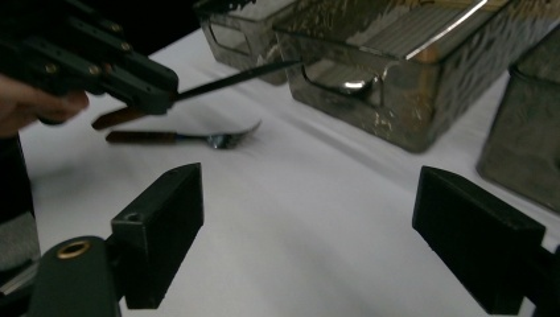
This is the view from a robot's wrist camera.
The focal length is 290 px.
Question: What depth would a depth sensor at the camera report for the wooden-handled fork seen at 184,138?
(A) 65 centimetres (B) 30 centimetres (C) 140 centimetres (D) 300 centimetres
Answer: (B)

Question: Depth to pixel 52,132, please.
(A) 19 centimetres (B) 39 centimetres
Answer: (B)

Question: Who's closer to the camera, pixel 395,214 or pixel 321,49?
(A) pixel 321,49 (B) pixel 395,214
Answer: (B)

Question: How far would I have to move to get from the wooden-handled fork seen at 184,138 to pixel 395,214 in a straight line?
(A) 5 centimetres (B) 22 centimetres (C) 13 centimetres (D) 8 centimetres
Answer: (B)

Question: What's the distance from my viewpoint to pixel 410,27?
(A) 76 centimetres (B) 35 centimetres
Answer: (B)

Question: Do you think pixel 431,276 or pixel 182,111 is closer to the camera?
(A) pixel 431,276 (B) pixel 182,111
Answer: (A)

